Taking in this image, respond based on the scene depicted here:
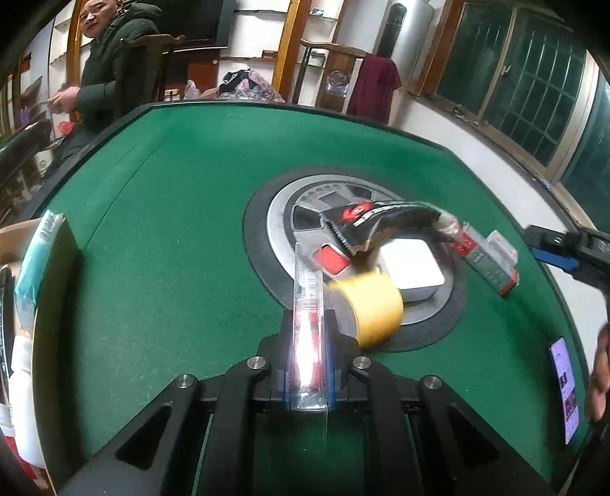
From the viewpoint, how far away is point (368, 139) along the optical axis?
16.11 inches

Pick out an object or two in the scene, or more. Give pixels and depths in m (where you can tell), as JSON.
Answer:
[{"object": "white charger block", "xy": [413, 267], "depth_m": 0.160}, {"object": "dark jacket", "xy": [110, 68]}, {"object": "phone", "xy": [564, 385]}, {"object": "teal-edged pack", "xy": [36, 259]}, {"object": "black snack packet", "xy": [377, 221], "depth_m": 0.172}, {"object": "yellow tape roll", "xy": [375, 309], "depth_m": 0.118}]

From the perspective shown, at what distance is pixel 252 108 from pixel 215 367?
0.496m

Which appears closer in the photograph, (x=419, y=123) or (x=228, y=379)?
(x=228, y=379)

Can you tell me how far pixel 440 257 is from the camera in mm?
214

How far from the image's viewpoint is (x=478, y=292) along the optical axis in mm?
196

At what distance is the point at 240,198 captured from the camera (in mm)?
211

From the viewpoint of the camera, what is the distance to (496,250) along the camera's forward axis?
0.198 meters

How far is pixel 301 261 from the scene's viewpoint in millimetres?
142

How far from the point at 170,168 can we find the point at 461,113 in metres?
1.733

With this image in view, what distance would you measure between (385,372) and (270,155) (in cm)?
28.1

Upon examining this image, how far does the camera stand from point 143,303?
4.94 inches

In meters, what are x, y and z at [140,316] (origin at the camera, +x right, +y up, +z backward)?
(-0.104, -0.036, -0.120)

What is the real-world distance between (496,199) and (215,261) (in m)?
0.616

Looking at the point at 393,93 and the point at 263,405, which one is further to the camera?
the point at 393,93

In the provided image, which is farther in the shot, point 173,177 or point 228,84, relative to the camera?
point 228,84

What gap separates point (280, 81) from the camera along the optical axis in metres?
1.488

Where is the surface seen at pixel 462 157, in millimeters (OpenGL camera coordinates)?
(1002, 647, -1149)
